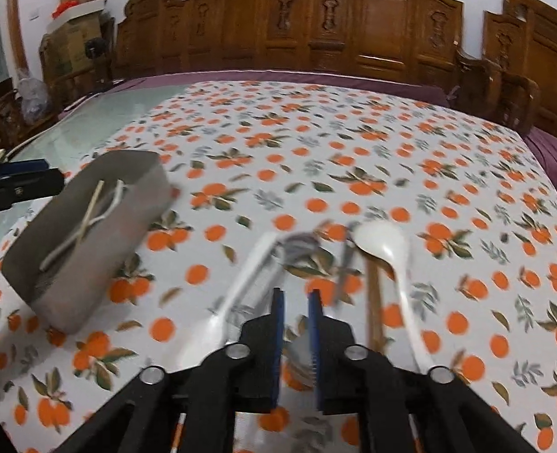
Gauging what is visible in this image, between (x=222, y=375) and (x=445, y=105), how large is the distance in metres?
1.083

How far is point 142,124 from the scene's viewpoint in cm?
50.0

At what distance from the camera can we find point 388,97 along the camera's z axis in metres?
0.535

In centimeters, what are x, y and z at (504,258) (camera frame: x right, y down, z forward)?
(23.0, 3.2, 21.2)

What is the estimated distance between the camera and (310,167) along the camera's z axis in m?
0.333

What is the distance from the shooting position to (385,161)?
0.339 m

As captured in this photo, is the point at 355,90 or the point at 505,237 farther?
the point at 355,90

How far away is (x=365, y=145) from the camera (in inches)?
14.60

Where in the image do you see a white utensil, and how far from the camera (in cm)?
(235,286), 21.8 cm

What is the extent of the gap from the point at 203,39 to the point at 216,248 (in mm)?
1479

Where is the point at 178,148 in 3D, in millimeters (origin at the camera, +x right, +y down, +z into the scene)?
(-157, -121, 399)

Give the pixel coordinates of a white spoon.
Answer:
(388, 241)

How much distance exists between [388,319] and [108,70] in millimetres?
2191

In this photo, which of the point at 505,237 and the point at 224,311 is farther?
the point at 505,237

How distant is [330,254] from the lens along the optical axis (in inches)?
9.30

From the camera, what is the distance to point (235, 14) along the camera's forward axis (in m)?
1.108

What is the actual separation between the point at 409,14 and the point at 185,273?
4.241ft

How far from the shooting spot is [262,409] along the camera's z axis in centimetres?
6.3

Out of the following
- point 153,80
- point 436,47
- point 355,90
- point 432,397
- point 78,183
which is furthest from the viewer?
point 153,80
